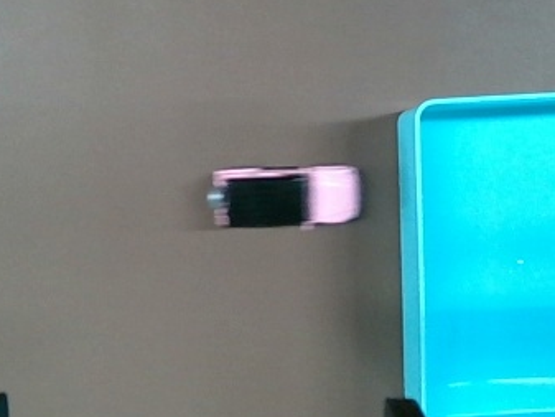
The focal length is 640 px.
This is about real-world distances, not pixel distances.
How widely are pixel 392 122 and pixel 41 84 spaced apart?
326 millimetres

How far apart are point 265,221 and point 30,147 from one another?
23.2cm

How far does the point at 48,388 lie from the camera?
24.38 inches

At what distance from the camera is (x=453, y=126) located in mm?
595

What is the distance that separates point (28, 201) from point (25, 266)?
0.062m

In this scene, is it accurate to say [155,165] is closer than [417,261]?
No

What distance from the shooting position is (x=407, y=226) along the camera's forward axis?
1.866 ft

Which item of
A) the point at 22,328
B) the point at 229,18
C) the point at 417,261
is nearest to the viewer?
the point at 417,261

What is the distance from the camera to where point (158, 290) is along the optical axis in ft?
1.997

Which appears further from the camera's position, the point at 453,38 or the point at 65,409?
the point at 65,409

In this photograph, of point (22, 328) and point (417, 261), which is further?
point (22, 328)

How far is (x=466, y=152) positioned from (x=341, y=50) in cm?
15.0

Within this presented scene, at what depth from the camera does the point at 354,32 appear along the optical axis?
57.8 centimetres

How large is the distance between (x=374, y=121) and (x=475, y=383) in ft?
0.903

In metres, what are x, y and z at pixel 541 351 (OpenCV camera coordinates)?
(0.255, 0.138, 0.637)

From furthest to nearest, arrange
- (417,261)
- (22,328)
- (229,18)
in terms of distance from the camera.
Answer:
(22,328) → (229,18) → (417,261)

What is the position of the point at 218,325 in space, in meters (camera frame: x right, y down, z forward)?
(-0.058, 0.112, 0.617)

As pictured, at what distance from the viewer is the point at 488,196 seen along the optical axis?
609 mm

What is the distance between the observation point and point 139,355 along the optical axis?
2.028 ft

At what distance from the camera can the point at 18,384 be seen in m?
0.617

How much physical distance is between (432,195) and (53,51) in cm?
37.5

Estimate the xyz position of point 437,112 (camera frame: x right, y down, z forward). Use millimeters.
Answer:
(147, -89, 592)

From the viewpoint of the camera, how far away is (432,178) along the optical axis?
60.3 centimetres
